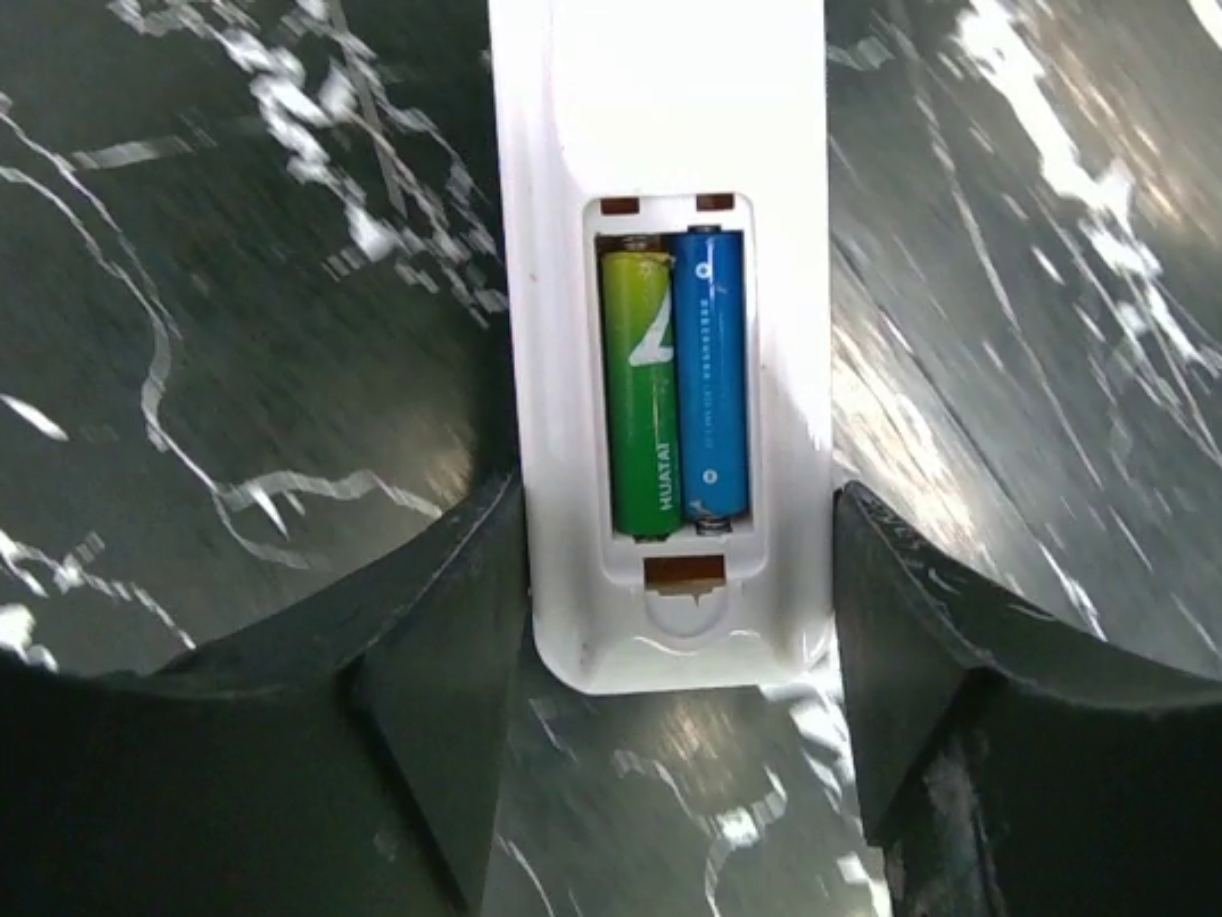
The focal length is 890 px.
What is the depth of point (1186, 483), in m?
0.169
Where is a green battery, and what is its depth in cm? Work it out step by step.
Position in the image: (638, 269)
Edges: (633, 237), (647, 535)
Size in pixels = sqrt((647 - 633)^2 + (535 - 237)^2) = 298 px
Actual size ≈ 4.5 cm
Distance = focal length * actual size / size in pixels = 890 * 4.5 / 298 = 13.4 cm
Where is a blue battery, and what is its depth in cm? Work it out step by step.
Position in the image: (711, 310)
Edges: (707, 230), (717, 528)
Size in pixels = sqrt((717 - 707)^2 + (528 - 230)^2) = 298 px
Actual size ≈ 4.5 cm
Distance = focal length * actual size / size in pixels = 890 * 4.5 / 298 = 13.4 cm
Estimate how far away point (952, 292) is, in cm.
16.0
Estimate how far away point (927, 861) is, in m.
0.089
